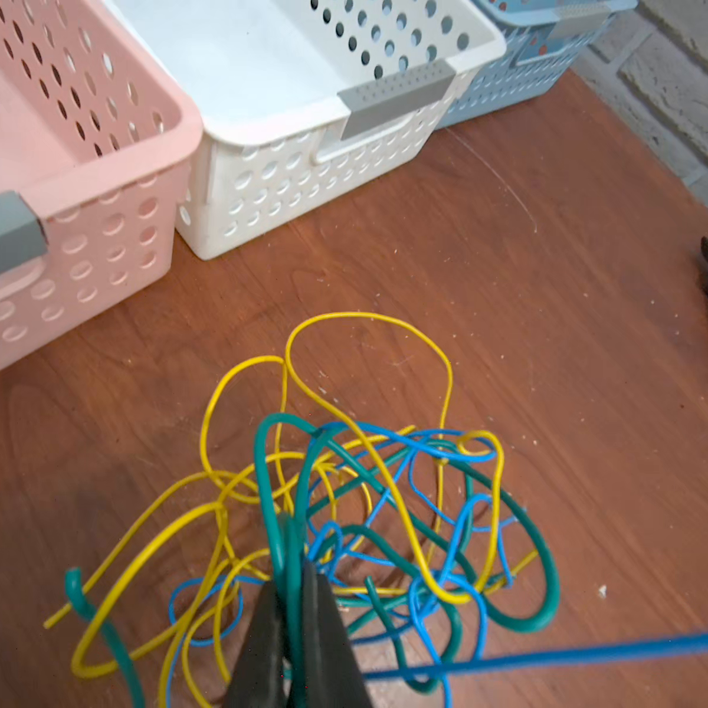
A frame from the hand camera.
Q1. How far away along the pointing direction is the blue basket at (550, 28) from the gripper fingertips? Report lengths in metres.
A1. The blue basket at (550, 28) is 0.274 metres ahead.

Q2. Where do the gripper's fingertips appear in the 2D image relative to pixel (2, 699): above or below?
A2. The gripper's fingertips appear above pixel (2, 699) in the 2D image.

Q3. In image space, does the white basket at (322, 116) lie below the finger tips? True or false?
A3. False.

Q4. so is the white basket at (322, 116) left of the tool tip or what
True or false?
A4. False.

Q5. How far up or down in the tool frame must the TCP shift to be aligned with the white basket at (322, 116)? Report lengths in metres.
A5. It's 0.099 metres up.

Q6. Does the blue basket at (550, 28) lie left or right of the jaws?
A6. Hmm, right.

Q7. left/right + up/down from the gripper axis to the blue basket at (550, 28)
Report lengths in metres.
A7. The gripper should go 0.172 metres right and 0.157 metres up.

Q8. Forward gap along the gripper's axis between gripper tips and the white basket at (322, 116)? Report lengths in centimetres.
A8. 11.6 centimetres forward.

